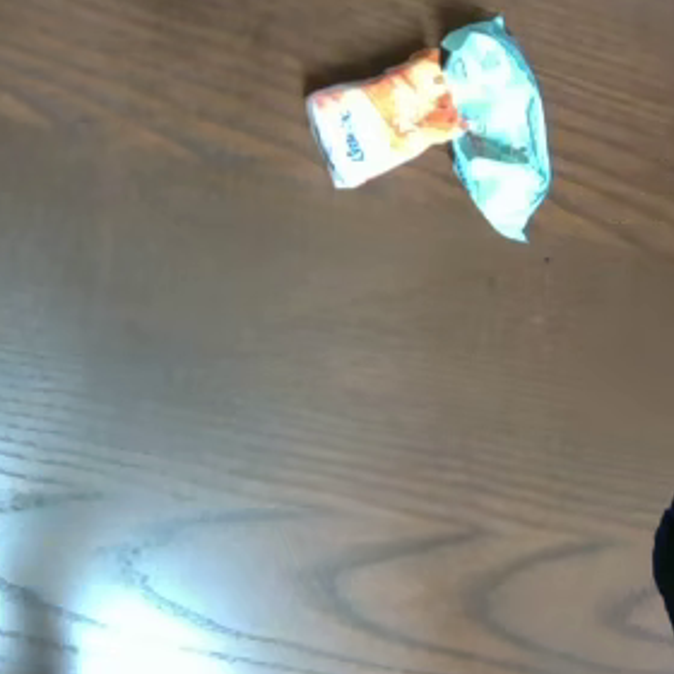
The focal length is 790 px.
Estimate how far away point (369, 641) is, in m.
0.44
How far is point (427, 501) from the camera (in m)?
0.45
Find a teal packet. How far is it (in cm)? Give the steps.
Pixel: (501, 148)
Opposite edges: (481, 22), (514, 239)
Size in the image = √((514 - 481)² + (239 - 22)²) = 219 px
True size ≈ 11.8 cm
Distance = focal length × true size / size in the image = 790 × 11.8 / 219 = 42.6 cm
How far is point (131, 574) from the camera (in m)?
0.41
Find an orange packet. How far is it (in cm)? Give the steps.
Pixel: (383, 116)
Opposite edges: (321, 144), (452, 95)
Size in the image = √((452 - 321)² + (144 - 95)²) = 140 px
True size ≈ 7.2 cm
Distance = focal length × true size / size in the image = 790 × 7.2 / 140 = 40.6 cm
